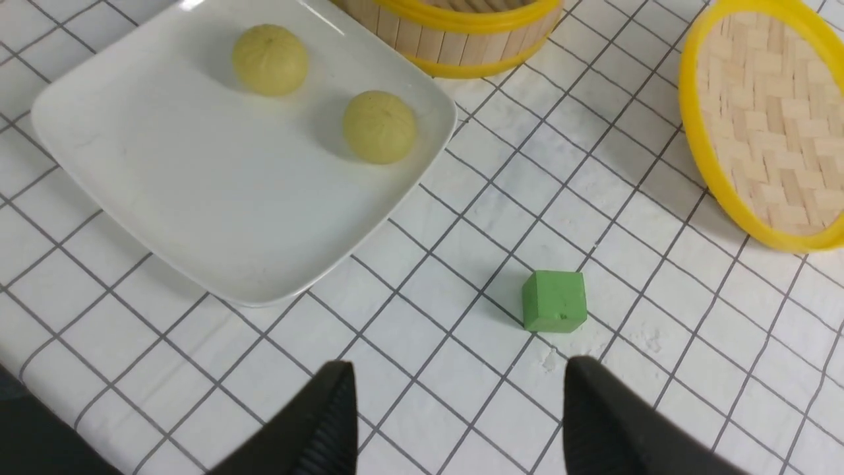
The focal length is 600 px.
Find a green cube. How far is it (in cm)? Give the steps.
Location: (552, 289)
Edges: (522, 301), (585, 301)
Span in pixels = 585 − 522 = 63 px
Real span ≈ 4.3 cm
Depth = focal length × real span ÷ span in pixels = 600 × 4.3 ÷ 63 = 41.0 cm
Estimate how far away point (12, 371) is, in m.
0.36
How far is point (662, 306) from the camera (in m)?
0.45
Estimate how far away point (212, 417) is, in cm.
37.1
